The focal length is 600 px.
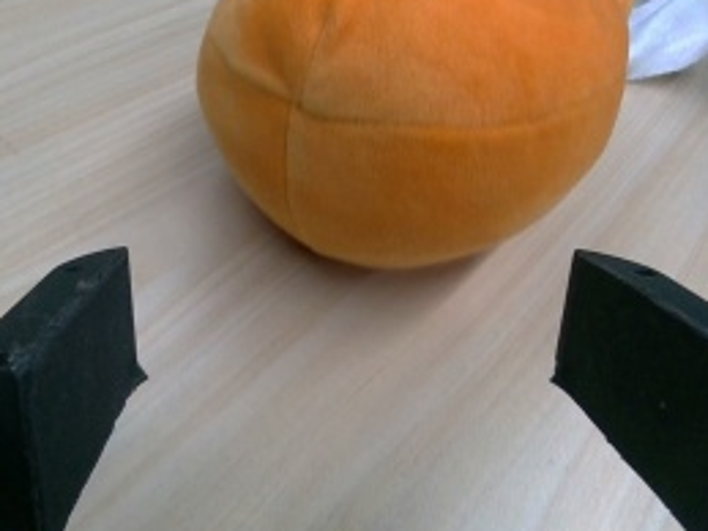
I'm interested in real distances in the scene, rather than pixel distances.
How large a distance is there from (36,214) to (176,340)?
0.072 metres

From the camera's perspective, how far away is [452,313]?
0.201 metres

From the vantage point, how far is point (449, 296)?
8.08 inches

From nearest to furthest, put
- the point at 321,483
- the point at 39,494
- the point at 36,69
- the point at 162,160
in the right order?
the point at 39,494 → the point at 321,483 → the point at 162,160 → the point at 36,69

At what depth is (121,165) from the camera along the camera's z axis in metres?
0.217

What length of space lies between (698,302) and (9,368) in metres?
0.085

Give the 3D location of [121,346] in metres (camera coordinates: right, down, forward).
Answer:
(-0.035, 0.012, 0.087)

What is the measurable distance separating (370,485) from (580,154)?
0.338 feet

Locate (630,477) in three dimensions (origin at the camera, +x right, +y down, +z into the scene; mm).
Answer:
(77, 59, 176)

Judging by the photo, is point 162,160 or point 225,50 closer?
point 225,50

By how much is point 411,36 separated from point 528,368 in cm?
11.2

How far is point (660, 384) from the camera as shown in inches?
3.19

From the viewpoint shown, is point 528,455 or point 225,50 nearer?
point 225,50

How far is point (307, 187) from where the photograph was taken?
14.8 centimetres

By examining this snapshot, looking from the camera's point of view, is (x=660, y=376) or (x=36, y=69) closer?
(x=660, y=376)

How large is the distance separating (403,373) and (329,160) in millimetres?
74

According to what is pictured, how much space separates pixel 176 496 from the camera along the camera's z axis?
14.8 centimetres

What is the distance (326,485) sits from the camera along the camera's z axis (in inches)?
6.20

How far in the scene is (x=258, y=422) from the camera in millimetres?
165

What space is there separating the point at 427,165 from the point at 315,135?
0.027 m

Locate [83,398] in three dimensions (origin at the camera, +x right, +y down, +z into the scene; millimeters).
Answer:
(-35, 17, 75)

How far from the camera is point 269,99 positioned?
0.139 m

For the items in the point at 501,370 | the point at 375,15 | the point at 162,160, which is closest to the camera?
the point at 375,15
